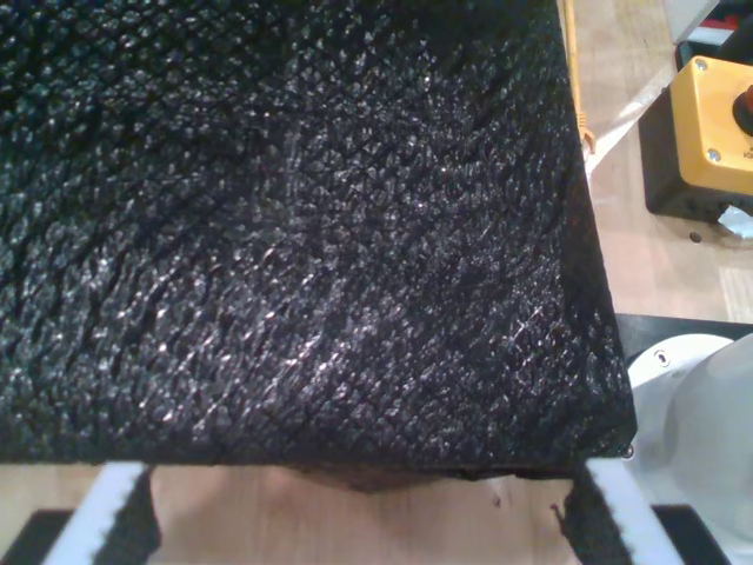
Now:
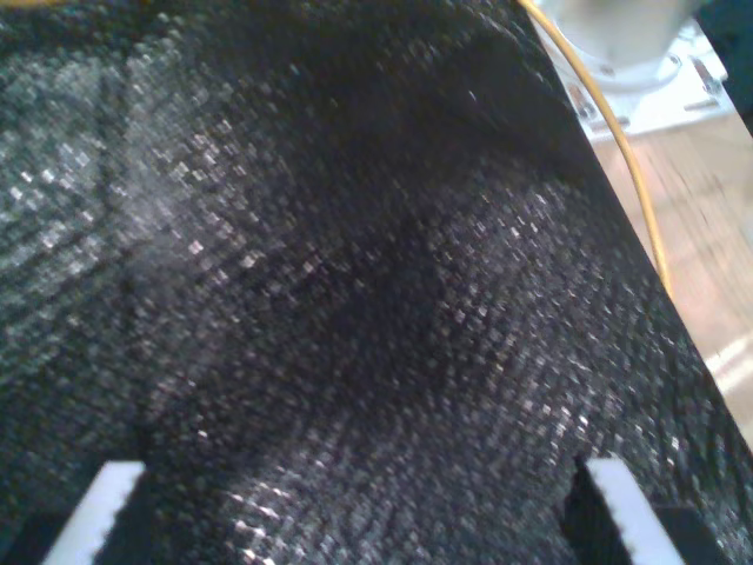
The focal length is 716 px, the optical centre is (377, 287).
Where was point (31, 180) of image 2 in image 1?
out of view
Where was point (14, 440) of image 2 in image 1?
out of view
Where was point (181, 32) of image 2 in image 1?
out of view
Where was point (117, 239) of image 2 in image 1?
out of view
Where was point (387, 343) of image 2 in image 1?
out of view
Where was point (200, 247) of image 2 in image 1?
out of view
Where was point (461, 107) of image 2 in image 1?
out of view
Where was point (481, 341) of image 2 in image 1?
out of view
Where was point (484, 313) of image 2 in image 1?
out of view
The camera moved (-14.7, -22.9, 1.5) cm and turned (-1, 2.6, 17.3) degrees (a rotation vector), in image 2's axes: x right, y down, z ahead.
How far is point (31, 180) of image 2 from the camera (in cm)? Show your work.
In image 1: out of view, so can't triangulate
Depth: about 35.4 cm
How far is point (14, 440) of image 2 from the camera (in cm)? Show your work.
In image 1: out of view, so can't triangulate
Depth: about 30.4 cm
